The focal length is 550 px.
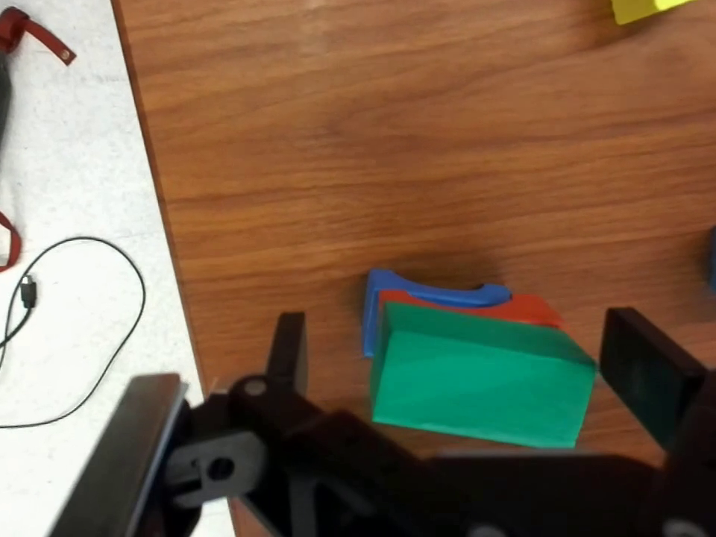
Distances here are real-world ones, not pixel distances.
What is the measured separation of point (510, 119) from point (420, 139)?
3.8 cm

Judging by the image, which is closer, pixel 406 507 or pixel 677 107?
pixel 406 507

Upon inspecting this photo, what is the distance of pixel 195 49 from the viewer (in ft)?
0.729

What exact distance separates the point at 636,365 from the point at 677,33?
0.501 feet

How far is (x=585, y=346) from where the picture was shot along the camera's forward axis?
0.835 ft

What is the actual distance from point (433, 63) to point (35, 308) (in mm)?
1107

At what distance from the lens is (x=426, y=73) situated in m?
0.224

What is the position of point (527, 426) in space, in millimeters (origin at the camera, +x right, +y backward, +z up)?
(50, -160, -47)

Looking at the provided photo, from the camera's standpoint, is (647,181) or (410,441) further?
(410,441)

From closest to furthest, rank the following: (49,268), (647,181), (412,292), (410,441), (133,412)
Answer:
(133,412) → (412,292) → (647,181) → (410,441) → (49,268)

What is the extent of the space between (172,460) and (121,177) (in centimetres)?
102.0

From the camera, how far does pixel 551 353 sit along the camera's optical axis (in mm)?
159

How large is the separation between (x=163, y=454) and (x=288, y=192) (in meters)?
0.157

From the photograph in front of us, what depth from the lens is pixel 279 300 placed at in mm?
250

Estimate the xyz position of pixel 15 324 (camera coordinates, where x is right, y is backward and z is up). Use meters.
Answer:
(-0.683, -1.101, -0.111)

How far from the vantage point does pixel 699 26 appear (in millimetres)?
217

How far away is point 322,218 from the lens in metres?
0.240

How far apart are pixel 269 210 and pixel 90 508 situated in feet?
0.553

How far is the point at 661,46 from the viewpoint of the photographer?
0.719 ft

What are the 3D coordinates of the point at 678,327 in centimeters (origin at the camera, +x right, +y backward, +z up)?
(14.8, -25.1, -2.7)

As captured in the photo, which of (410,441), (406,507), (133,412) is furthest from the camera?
(410,441)

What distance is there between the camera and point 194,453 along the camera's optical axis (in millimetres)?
109
